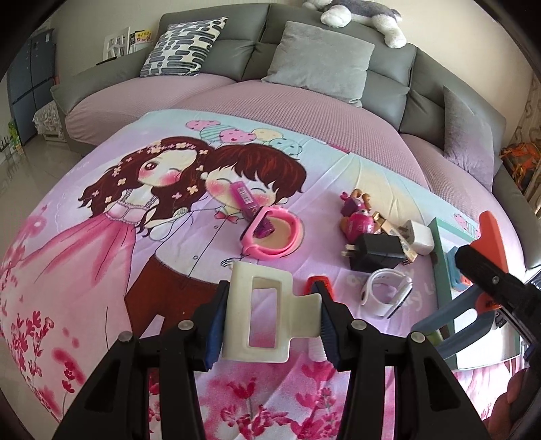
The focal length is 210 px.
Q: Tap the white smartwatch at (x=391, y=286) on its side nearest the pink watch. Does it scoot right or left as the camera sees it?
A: right
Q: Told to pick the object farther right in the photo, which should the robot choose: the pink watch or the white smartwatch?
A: the white smartwatch
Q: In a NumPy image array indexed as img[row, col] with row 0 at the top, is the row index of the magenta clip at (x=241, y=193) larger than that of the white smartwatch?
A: no
